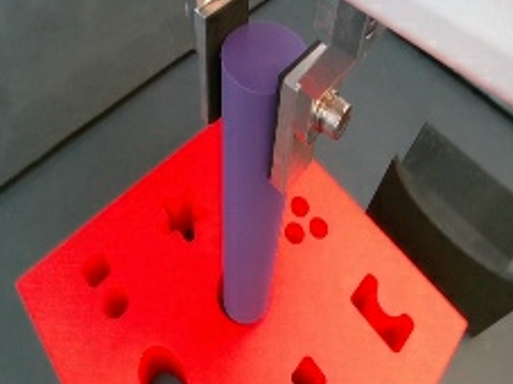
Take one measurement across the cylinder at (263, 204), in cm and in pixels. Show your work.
Actual span ≈ 14.3 cm
Edge pixels: (263, 23), (263, 312)
Span in the image = 312 - 23 = 289 px
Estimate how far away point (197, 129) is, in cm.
37.9
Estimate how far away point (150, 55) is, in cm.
40.2
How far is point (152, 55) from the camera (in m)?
0.404
